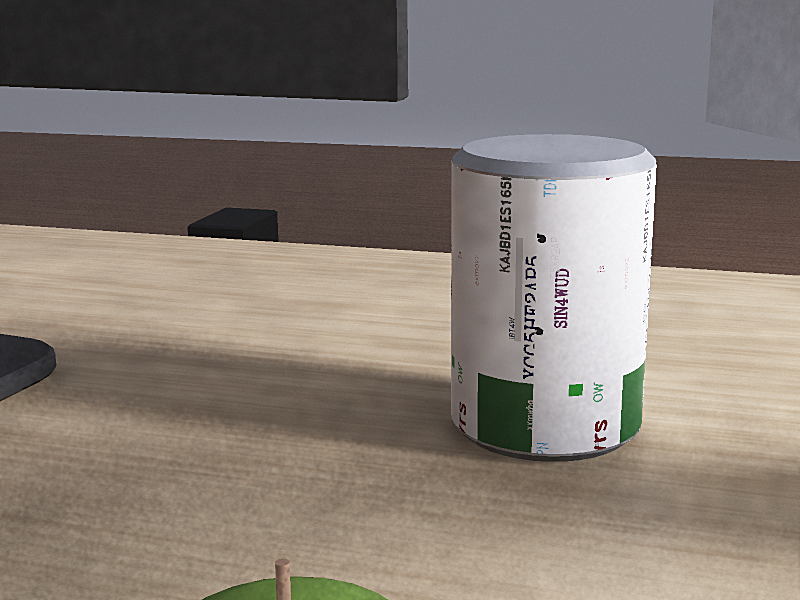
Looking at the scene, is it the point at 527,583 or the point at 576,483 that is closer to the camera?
the point at 527,583

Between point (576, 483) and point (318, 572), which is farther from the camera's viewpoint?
point (576, 483)

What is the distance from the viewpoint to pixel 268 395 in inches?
18.69

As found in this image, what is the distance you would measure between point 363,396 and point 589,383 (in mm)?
112

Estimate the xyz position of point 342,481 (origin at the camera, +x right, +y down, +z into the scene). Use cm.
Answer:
(-2.0, 6.4, 39.5)

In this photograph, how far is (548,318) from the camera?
0.389 meters

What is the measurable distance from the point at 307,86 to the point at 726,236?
3115 mm

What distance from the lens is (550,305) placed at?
387 millimetres

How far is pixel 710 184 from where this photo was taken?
4.046 meters

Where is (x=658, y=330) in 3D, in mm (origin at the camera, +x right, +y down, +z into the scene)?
(128, 15, 552)

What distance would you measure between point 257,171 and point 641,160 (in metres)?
4.085

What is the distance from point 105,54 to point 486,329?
0.160 m

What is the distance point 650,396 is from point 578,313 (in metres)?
0.098

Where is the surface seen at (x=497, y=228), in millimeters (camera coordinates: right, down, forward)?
(34, -25, 387)

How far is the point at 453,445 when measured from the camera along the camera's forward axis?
424 millimetres

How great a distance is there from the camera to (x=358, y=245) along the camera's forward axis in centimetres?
322.8

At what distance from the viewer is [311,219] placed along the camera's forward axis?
3.563m

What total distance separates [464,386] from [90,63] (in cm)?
17.4

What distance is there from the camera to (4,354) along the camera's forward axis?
19.62 inches

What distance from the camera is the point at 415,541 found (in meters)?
0.354

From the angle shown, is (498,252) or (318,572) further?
(498,252)
